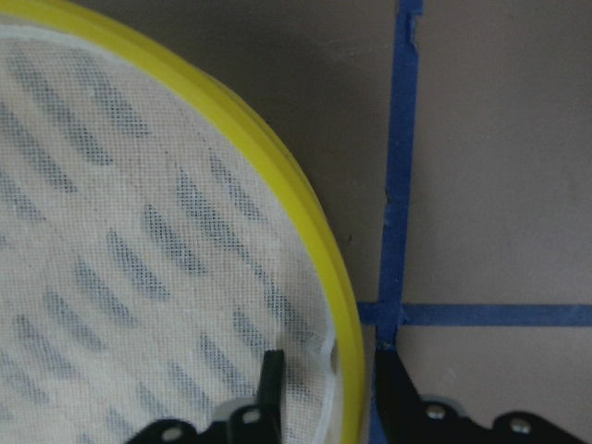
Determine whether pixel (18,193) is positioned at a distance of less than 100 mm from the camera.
Nope
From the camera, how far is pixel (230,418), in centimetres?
11.2 cm
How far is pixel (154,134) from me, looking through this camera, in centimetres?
13.7 cm
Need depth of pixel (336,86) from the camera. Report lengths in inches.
6.4 in
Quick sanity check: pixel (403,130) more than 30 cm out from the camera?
Nope
